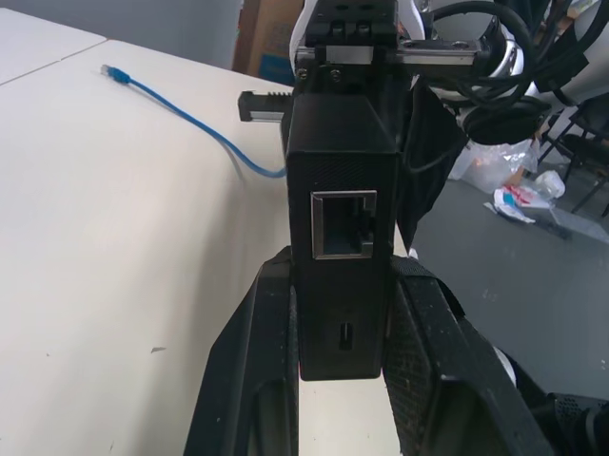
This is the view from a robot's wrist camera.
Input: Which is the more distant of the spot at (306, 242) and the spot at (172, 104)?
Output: The spot at (172, 104).
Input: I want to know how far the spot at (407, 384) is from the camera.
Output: Approx. 6.9 centimeters.
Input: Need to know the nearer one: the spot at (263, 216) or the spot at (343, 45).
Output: The spot at (343, 45).
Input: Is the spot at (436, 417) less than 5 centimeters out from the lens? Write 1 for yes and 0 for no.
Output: 0
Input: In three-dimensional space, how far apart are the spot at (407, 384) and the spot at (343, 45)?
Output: Approx. 12.5 centimeters.
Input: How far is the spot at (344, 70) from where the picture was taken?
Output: Approx. 14.9 centimeters.
